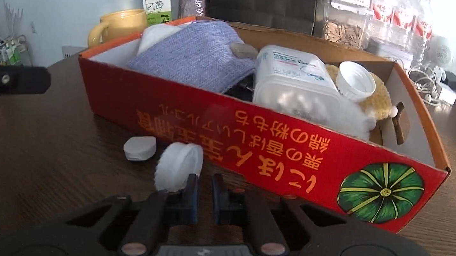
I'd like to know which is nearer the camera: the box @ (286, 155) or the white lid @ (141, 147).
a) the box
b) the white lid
a)
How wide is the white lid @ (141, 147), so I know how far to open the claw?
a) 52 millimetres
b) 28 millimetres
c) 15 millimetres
b)
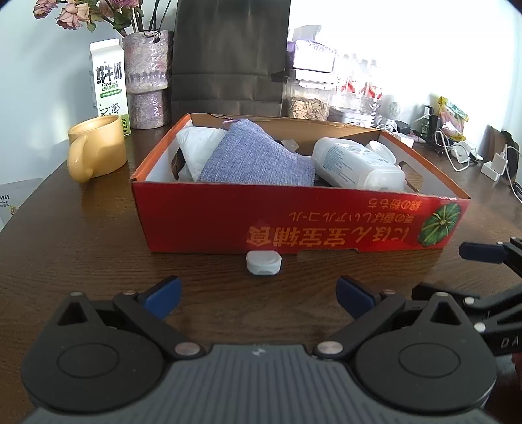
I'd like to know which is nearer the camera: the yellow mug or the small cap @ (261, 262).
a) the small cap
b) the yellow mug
a)
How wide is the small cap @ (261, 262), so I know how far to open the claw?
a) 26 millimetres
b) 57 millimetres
a)
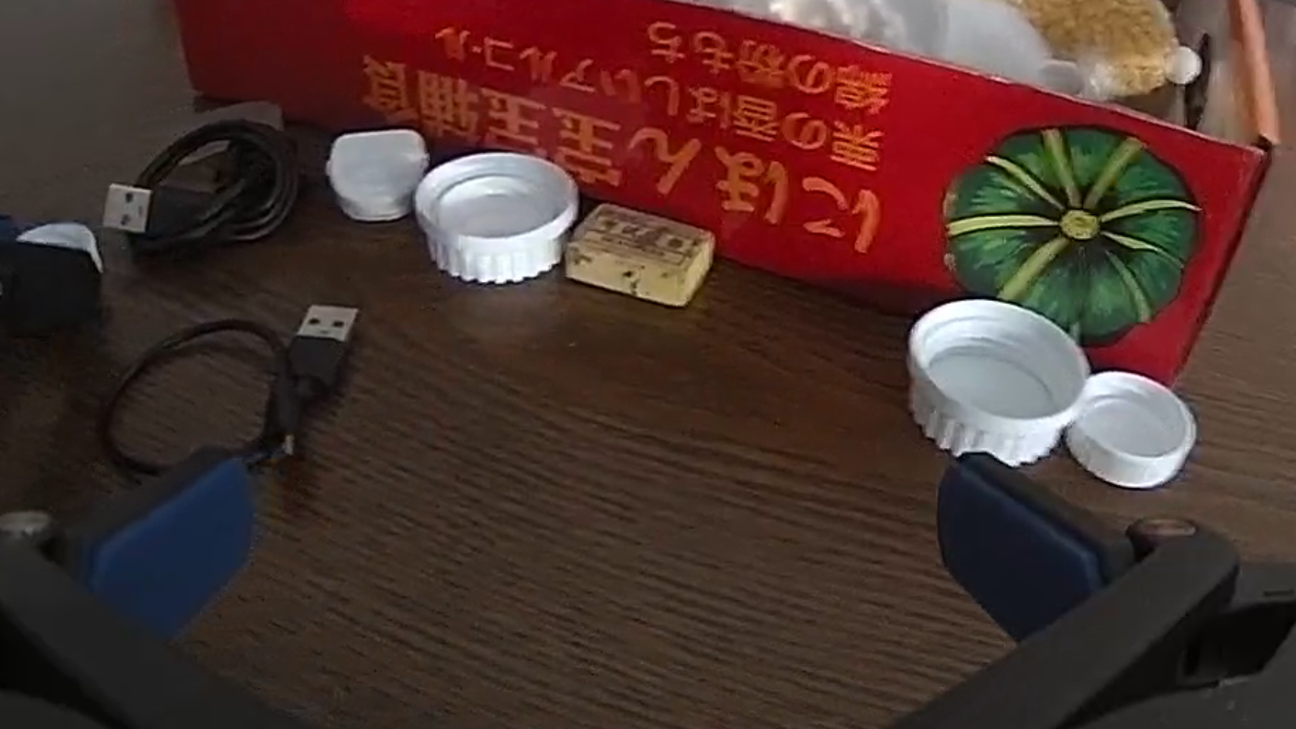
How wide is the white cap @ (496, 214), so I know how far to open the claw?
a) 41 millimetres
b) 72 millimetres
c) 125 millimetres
a)
